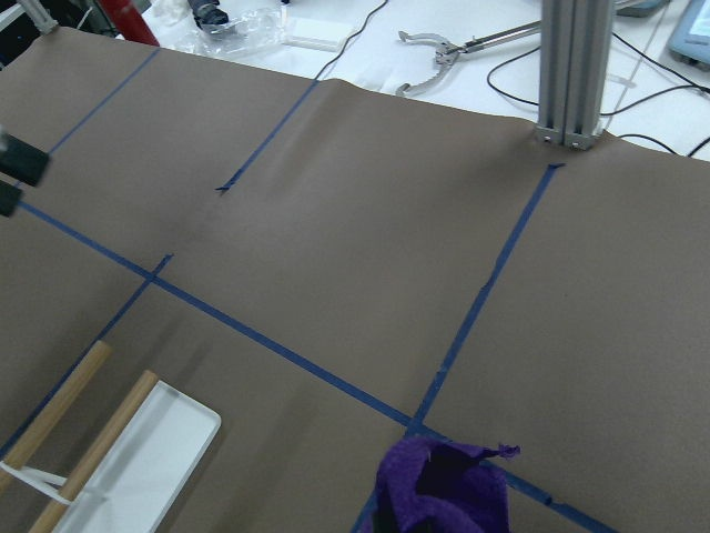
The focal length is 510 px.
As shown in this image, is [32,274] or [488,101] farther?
[488,101]

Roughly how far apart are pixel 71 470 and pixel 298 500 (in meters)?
0.266

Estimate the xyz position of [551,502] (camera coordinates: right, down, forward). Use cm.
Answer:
(15.9, 19.4, 41.7)

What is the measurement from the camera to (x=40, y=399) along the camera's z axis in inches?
24.21

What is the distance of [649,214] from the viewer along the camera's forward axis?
0.533m

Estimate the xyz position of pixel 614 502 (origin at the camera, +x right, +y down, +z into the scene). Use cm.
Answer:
(20.4, 18.9, 40.6)

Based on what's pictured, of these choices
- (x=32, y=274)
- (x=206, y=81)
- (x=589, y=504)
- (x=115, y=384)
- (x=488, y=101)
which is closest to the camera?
(x=589, y=504)

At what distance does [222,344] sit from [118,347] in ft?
0.469

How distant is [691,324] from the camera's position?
463 mm

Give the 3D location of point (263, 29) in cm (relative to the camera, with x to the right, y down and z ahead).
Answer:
(-20.2, -51.3, 111.7)

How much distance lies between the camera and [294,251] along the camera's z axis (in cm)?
63.5

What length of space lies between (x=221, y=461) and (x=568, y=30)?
0.542 metres

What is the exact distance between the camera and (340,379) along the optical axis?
52.6cm

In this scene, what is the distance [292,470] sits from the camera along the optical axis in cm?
48.7

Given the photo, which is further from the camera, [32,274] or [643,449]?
[32,274]

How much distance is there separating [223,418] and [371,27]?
2.741 ft

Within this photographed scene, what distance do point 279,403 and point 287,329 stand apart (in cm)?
8.5

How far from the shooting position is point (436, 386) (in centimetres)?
49.5

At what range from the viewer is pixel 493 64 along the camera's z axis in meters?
0.880

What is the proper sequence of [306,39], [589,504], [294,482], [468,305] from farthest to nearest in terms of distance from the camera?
[306,39]
[468,305]
[294,482]
[589,504]

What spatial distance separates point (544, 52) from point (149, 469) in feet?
1.939

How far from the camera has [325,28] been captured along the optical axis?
108.0 centimetres

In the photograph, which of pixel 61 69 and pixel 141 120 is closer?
pixel 141 120
